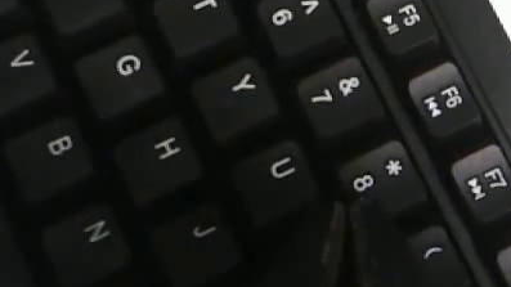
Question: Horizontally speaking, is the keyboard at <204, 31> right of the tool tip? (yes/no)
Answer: No

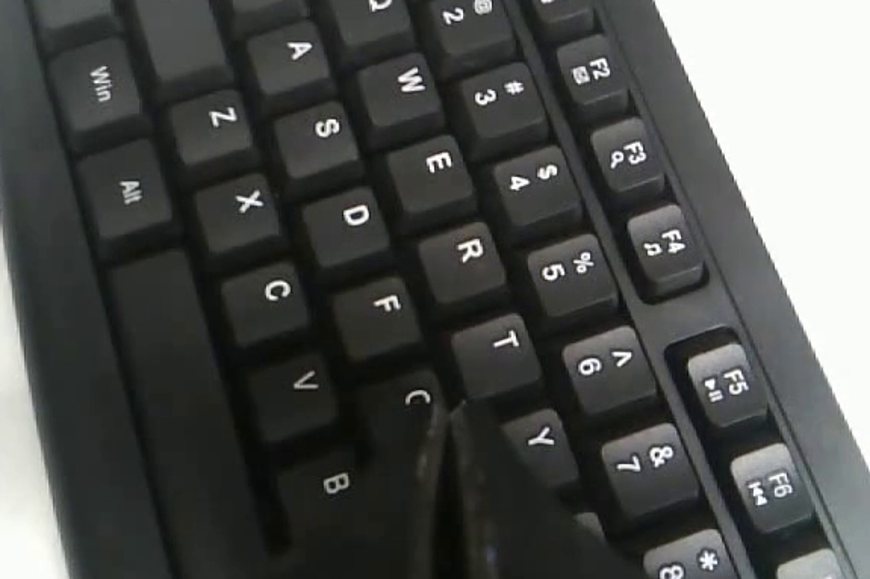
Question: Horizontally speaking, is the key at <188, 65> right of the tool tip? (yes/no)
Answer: No

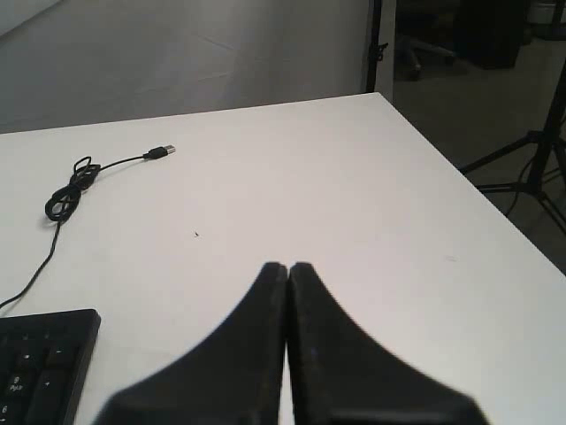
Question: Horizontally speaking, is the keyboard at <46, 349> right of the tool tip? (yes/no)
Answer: No

